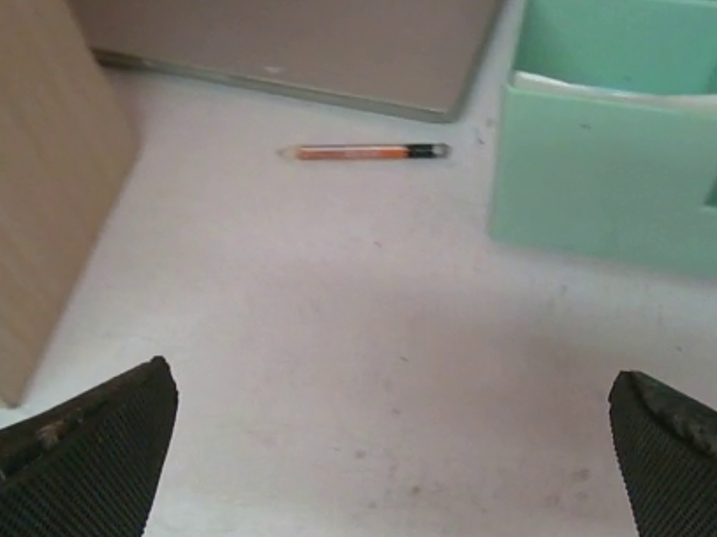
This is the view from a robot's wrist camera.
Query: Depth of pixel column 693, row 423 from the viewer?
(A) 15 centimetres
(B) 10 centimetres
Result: B
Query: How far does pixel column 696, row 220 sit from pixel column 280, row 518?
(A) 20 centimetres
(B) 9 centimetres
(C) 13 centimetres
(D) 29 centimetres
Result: A
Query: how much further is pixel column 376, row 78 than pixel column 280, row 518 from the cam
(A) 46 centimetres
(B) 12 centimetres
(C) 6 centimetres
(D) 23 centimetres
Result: B
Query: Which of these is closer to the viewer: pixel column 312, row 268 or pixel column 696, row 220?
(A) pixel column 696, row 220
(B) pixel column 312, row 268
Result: A
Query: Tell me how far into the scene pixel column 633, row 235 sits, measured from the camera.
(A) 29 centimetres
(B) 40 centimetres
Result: A
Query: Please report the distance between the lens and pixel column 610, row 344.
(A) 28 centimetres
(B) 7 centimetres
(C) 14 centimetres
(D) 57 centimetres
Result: A
